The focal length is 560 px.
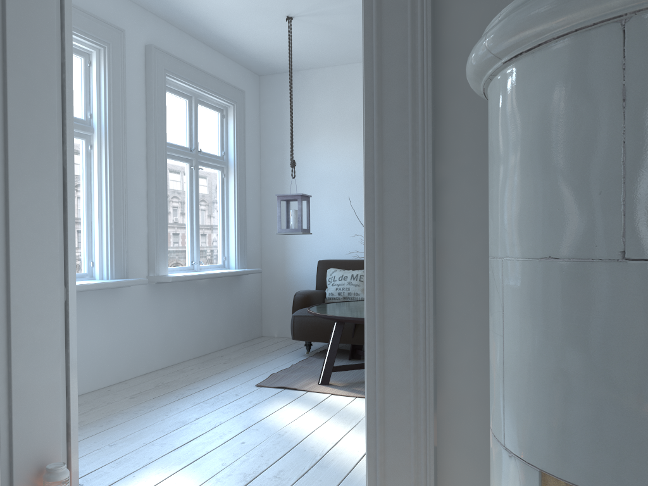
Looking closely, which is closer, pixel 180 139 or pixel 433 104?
pixel 433 104

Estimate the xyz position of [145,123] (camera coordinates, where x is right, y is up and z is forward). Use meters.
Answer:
(-1.38, 1.01, 4.33)

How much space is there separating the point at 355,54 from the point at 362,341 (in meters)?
2.75

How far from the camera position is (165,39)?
4560 millimetres

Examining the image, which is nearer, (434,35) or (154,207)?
(434,35)

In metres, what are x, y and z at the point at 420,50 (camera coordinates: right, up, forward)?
(0.23, 0.49, 1.36)

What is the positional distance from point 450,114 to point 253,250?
4.65 m

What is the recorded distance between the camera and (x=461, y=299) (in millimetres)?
1390

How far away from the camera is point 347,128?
5.69m

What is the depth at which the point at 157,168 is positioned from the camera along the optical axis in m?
4.36

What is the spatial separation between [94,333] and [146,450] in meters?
1.41

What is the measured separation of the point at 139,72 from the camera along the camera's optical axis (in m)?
4.26

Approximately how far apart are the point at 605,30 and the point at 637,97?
0.34 ft

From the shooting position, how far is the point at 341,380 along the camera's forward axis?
4048 millimetres

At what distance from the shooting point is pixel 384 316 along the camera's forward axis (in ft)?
4.62

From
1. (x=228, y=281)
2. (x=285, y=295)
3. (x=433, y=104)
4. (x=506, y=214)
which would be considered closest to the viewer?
(x=506, y=214)

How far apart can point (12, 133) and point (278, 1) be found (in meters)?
2.80

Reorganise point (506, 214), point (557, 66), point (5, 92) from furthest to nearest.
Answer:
point (5, 92) → point (506, 214) → point (557, 66)

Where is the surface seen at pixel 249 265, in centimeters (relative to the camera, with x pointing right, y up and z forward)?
(-77, -13, 583)

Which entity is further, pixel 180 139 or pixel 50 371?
pixel 180 139

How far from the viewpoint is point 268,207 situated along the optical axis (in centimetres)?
603

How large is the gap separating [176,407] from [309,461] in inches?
47.6

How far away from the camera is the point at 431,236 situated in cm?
136
